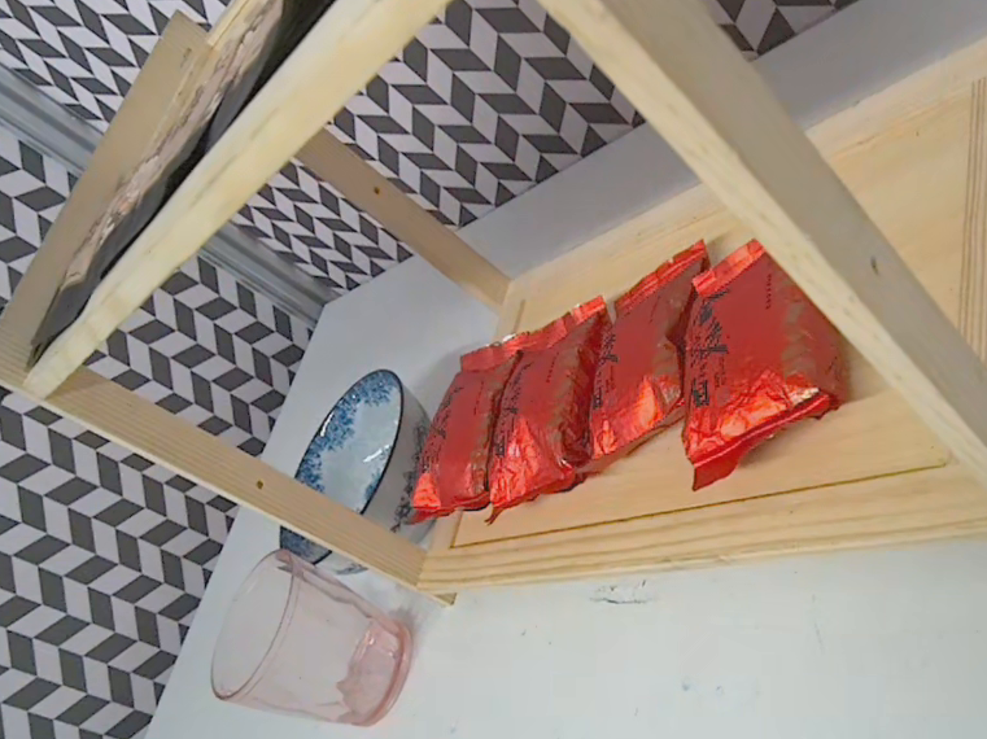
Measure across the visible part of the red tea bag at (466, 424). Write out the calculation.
Real size ≈ 8.6 cm
Endpoints: (445, 514), (485, 346)
Size in pixels = √((485 − 445)² + (514 − 346)²) = 173 px
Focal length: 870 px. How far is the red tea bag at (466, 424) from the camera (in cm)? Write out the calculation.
Distance = focal length × real size / size in pixels = 870 × 8.6 / 173 = 43.2 cm
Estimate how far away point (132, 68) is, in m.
0.68
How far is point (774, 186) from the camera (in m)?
0.16
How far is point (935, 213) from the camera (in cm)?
29.1
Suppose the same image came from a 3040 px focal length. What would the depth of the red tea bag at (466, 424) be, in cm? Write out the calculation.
Distance = focal length × real size / size in pixels = 3040 × 8.6 / 173 = 151.1 cm
